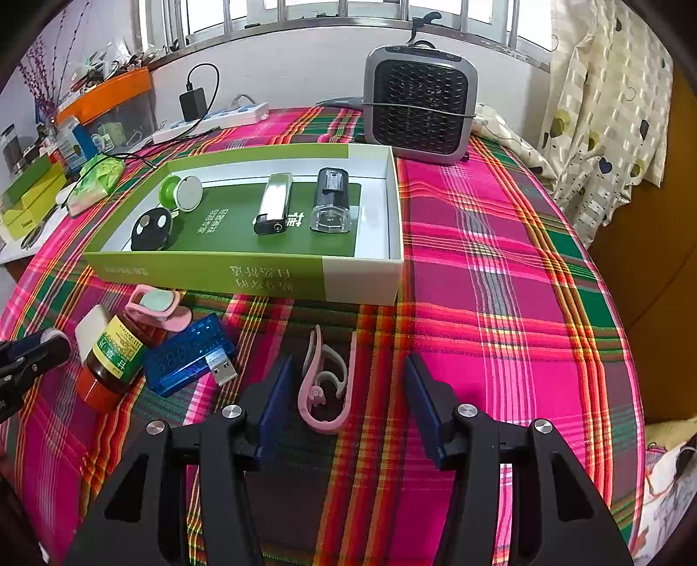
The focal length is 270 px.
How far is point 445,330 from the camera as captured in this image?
135 mm

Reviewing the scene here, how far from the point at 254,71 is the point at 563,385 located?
75.4cm

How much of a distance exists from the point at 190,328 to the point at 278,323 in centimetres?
4.8

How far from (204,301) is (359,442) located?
4.66 inches

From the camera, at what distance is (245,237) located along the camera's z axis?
18.0cm

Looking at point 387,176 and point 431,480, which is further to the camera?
point 387,176

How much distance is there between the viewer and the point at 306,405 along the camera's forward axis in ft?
0.320

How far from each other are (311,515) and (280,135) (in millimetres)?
407

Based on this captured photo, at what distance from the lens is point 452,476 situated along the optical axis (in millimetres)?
90

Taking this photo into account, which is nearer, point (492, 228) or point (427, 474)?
point (427, 474)

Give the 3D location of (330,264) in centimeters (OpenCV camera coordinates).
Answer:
(-0.7, -1.3, 12.2)

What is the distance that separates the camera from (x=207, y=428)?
65mm

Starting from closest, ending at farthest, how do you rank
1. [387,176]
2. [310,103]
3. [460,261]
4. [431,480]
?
[431,480] → [460,261] → [387,176] → [310,103]

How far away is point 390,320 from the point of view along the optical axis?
0.140 metres

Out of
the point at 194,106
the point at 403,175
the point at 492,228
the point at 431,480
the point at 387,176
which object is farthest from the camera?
the point at 194,106

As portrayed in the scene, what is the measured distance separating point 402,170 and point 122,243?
10.96 inches

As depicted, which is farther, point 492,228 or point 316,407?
point 492,228

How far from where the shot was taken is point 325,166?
0.223m

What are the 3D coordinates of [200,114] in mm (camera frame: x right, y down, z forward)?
(-286, -350, 381)

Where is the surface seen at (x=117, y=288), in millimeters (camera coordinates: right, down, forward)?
(-180, -3, 154)

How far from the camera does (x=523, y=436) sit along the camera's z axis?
63 mm

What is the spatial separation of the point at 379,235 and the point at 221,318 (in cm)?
11.5

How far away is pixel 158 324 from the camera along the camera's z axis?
0.132m
